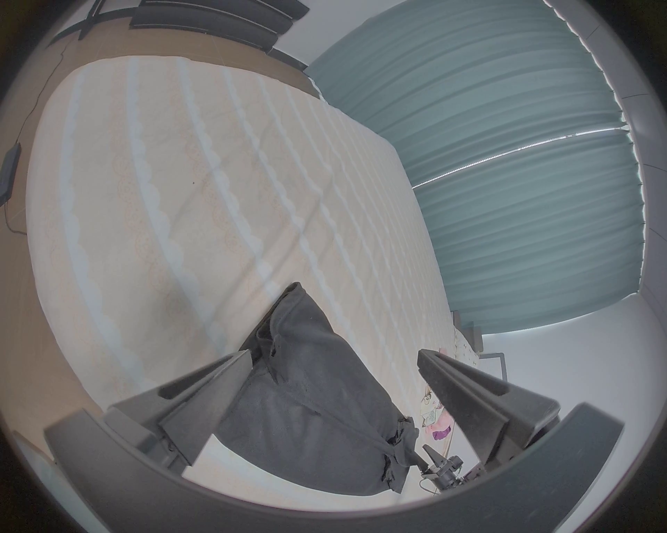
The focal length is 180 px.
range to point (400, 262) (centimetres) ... 53
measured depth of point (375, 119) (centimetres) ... 126
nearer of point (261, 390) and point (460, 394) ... point (460, 394)
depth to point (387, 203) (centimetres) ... 57
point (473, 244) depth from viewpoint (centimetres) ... 131
